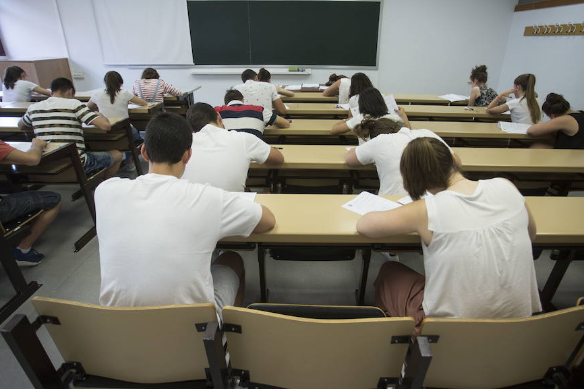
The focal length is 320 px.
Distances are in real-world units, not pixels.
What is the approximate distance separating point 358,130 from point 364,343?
1.79m

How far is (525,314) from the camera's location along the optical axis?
3.56 feet

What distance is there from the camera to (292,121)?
3355mm

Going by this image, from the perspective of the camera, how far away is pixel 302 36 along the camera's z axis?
21.6 ft

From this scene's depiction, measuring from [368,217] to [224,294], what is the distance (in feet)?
2.23

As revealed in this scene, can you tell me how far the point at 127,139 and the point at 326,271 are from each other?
115 inches

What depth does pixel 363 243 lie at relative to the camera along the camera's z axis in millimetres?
1462

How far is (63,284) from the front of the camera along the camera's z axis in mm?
2190

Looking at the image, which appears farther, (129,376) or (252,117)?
(252,117)

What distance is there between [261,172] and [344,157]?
0.76m

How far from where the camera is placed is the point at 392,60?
22.0ft

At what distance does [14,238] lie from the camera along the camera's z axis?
201cm

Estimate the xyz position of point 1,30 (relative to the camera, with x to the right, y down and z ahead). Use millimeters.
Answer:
(-6075, -3446, 6745)

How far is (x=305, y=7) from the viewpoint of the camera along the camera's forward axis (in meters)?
6.33

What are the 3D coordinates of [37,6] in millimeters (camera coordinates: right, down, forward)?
(-5128, -3792, 6480)

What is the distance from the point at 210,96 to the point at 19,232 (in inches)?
222

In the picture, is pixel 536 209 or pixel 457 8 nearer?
pixel 536 209

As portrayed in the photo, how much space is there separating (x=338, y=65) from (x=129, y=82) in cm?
453

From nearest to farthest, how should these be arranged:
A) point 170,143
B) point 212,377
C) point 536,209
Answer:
point 212,377 → point 170,143 → point 536,209

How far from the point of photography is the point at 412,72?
6790mm

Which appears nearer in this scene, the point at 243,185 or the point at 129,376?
the point at 129,376

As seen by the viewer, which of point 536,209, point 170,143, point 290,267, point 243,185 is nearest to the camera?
point 170,143

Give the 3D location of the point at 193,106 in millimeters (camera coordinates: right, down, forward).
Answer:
(-658, -588, 2148)
